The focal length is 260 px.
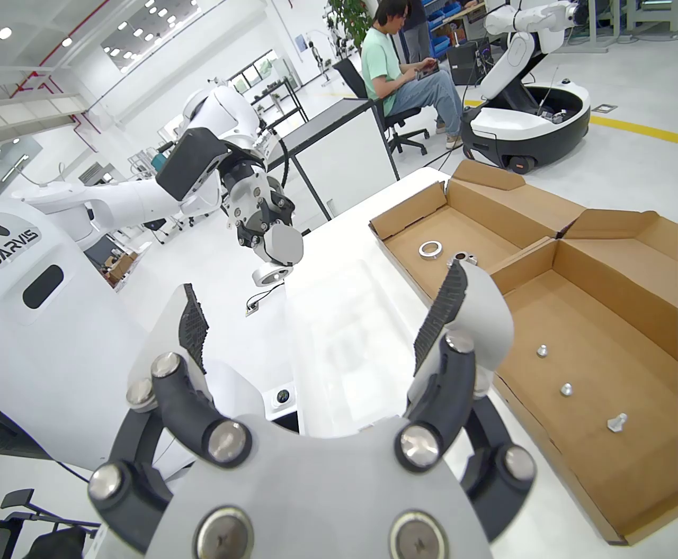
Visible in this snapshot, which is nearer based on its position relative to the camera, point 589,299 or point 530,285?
point 589,299

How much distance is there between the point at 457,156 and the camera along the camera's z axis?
200.7 centimetres

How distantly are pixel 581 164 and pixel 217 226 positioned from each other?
400.7 cm

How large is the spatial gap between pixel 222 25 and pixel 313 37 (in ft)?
5.440

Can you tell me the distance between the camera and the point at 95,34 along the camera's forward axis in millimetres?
3910

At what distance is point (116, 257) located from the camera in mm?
4218

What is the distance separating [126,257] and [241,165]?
16.779 ft

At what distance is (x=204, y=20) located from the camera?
4266mm

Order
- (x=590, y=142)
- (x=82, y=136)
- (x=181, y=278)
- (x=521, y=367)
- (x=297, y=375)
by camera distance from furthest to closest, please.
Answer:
(x=82, y=136) → (x=181, y=278) → (x=590, y=142) → (x=297, y=375) → (x=521, y=367)

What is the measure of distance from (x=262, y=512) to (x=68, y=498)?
2.598 meters

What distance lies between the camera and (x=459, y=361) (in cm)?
7.5

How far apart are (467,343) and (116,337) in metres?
0.472

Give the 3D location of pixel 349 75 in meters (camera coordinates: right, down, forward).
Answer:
(0.216, -1.726, 2.194)

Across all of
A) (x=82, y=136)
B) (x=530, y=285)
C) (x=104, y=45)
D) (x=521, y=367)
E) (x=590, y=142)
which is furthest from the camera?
(x=82, y=136)

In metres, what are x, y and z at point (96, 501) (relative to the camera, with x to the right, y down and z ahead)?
(-0.050, 0.051, 0.051)

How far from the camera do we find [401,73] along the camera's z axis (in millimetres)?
1927

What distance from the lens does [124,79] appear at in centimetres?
447.6

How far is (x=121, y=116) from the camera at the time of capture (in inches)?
188.57

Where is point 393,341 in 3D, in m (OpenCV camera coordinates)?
(0.127, 0.135, 0.477)

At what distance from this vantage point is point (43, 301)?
11.30 inches

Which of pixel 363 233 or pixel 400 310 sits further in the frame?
pixel 363 233

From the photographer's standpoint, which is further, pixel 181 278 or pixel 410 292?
pixel 181 278

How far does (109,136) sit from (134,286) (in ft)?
11.414
